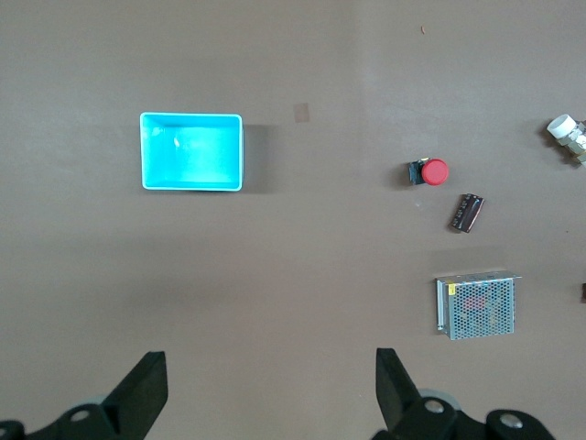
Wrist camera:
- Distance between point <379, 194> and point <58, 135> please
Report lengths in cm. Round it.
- 53 centimeters.
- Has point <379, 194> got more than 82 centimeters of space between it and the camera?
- No.
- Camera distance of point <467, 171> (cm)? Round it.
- 59 centimeters.
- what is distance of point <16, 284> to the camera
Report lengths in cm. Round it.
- 60 centimeters.
